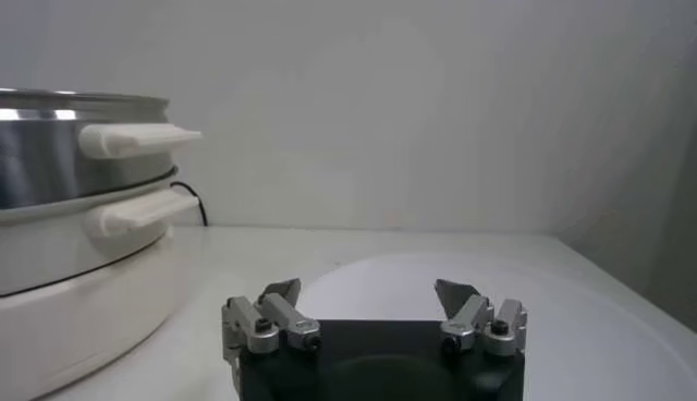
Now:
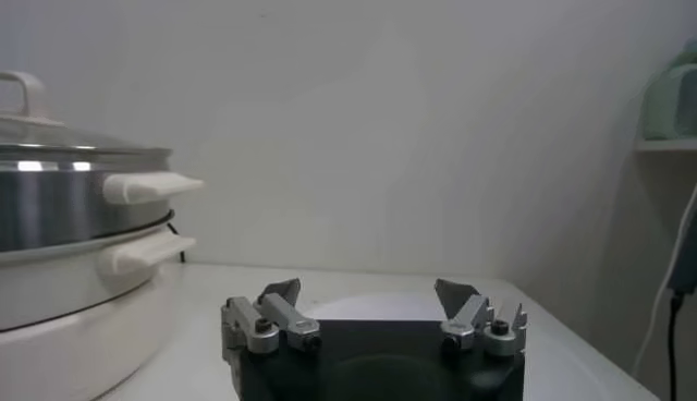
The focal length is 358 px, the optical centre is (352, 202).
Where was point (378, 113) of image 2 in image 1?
[402, 53]
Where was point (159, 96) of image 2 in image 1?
[165, 49]
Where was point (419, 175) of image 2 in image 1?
[451, 122]
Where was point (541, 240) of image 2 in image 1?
[592, 190]
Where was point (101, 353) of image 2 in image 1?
[104, 320]
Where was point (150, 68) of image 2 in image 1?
[153, 18]
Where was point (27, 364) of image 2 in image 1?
[20, 333]
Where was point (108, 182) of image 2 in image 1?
[84, 132]
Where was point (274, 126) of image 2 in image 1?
[289, 75]
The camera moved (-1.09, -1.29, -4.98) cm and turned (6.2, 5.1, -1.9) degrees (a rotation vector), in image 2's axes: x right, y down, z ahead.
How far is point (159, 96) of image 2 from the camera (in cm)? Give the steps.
Match in image 1: (165, 49)
Lens distortion: small
Corrected for the turn = (165, 49) rotated by (-6.2, -5.1, 1.9) degrees = (136, 80)
Parallax in x = 136 - 159 = -23 px
Pixels from centre = 136 - 352 = -216 px
Depth = (focal length * move right - pixels from centre * move ahead) / parallax = (358 * (-1.09) - (-216) * (-4.98)) / (-23) = (-390.22 - 1075.68) / (-23) = -1465.9 / (-23) = 63.7 cm
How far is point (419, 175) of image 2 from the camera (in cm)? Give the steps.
Match in image 1: (451, 122)
Lens distortion: small
Corrected for the turn = (451, 122) rotated by (-6.2, -5.1, 1.9) degrees = (418, 166)
Parallax in y = 166 - 175 = -9 px, too small to triangulate
Depth by eye: about 66.3 cm
